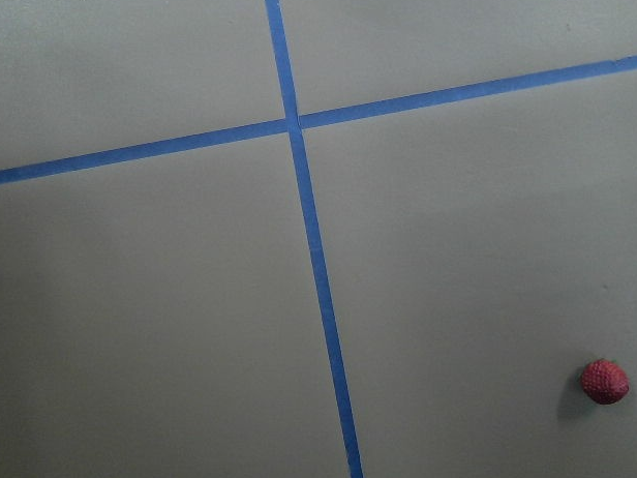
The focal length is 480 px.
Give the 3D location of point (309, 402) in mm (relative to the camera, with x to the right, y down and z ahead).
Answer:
(-7, 123, 361)

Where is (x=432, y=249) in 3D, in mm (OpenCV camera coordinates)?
(84, 8, 352)

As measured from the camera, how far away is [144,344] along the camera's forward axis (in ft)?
1.18

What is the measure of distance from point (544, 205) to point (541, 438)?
0.576 ft

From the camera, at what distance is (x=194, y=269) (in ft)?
1.17

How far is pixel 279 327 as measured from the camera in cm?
35.7

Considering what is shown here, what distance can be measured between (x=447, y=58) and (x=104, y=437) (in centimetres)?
37.8

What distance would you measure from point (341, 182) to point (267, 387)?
163mm

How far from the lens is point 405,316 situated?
14.02 inches

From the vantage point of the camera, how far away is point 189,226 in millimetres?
353

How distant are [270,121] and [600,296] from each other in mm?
274

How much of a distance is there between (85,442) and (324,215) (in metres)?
0.25

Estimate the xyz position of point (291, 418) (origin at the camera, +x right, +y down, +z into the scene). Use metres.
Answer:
(-0.021, 0.136, 0.362)

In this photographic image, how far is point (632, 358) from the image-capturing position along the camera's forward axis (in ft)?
1.17

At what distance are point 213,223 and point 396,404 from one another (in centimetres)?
19.2

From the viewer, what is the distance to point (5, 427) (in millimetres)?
365

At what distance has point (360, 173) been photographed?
1.146 feet

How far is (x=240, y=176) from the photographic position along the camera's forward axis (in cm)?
35.0
